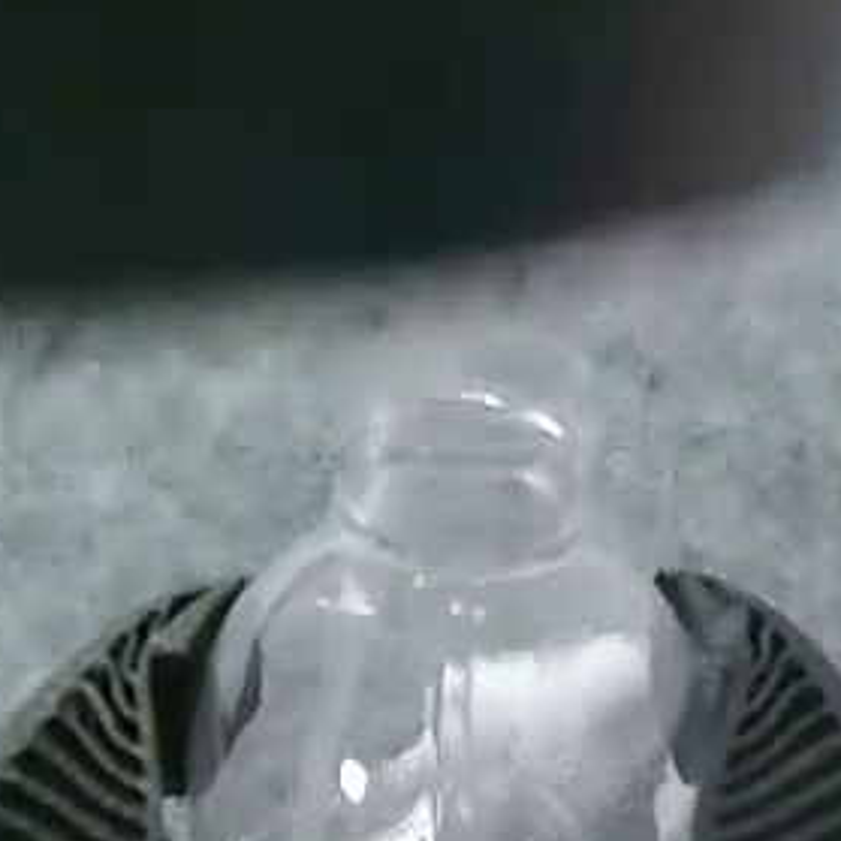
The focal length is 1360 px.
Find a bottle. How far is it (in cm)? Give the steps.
Location: (441, 800)
Opposite edges: (200, 703), (682, 703)
Apparent size = 682 - 200 = 482 px
Physical size ≈ 4.1 cm
Depth = focal length * physical size / apparent size = 1360 * 4.1 / 482 = 11.6 cm
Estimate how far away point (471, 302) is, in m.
0.308
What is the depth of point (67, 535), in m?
0.258
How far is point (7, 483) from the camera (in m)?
0.263
